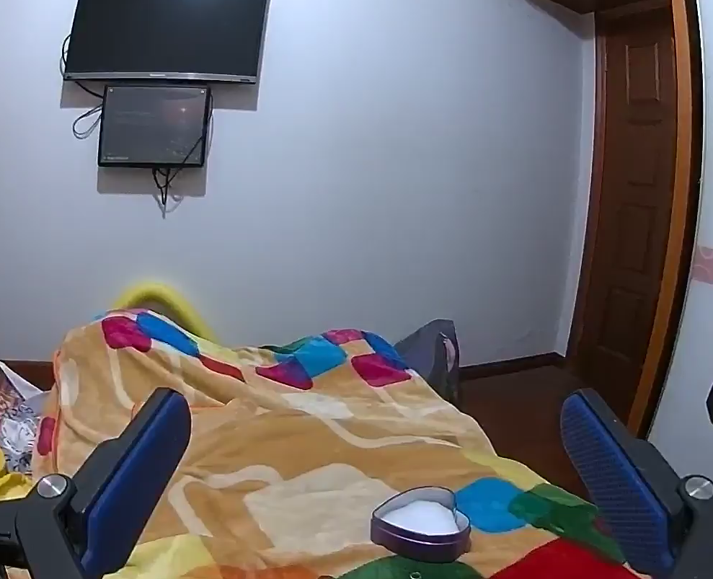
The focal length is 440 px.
What's the range from the camera to the patchwork blanket located at 303,451 (feet)? Tell me briefly.
Answer: 1.8 feet.
Where in the image do you see a TV, and how far from the camera (in feet)?
Answer: 167,26, 4.1 feet
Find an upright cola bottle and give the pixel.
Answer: I don't see any upright cola bottle in this image.
Where in the image do you see the purple heart-shaped box, and how far from the camera (in feet)?
Answer: 422,525, 1.4 feet
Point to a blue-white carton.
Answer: There isn't a blue-white carton in this view.
